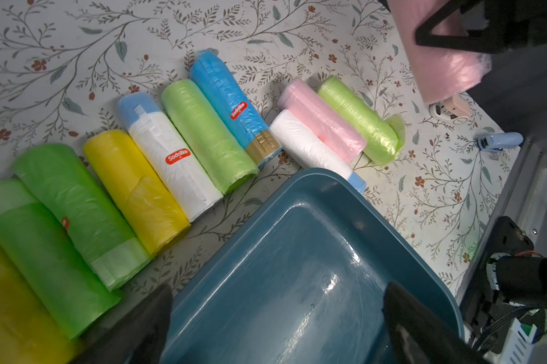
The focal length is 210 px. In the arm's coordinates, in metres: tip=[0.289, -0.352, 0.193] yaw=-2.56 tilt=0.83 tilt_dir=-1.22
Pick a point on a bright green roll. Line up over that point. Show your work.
Bright green roll: pixel (383, 134)
Where the gripper would land: (241, 267)
Gap right in the image ≈ 0.187 m
Gap up in the image ≈ 0.163 m
Image right, in the arm's axes = (cos(yaw), sin(yaw)) = (cos(-2.56), sin(-2.56)) = (-0.836, -0.549)
Image up, in the arm's axes = (-sin(yaw), cos(yaw)) = (0.549, -0.836)
Move = gap right × image right + gap up × image up = 0.187 × (-0.836, -0.549) + 0.163 × (0.549, -0.836) = (-0.067, -0.239) m
Target = tip + move = (0.289, -0.352) + (-0.067, -0.239) = (0.222, -0.591) m
Length of the move = √((-0.067)² + (-0.239)²) = 0.248 m
Lined up to begin with (within 0.02 m)? 0.248 ≥ 0.02, so no
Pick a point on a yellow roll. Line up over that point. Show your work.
Yellow roll: pixel (148, 205)
Where the gripper would land: (241, 267)
Gap right in the image ≈ -0.099 m
Gap up in the image ≈ 0.058 m
Image right, in the arm's axes = (cos(yaw), sin(yaw)) = (cos(-2.56), sin(-2.56)) = (-0.836, -0.549)
Image up, in the arm's axes = (-sin(yaw), cos(yaw)) = (0.549, -0.836)
Move = gap right × image right + gap up × image up = -0.099 × (-0.836, -0.549) + 0.058 × (0.549, -0.836) = (0.115, 0.006) m
Target = tip + move = (0.289, -0.352) + (0.115, 0.006) = (0.404, -0.346) m
Length of the move = √(0.115² + 0.006²) = 0.115 m
Lined up to begin with (within 0.02 m)? 0.115 ≥ 0.02, so no
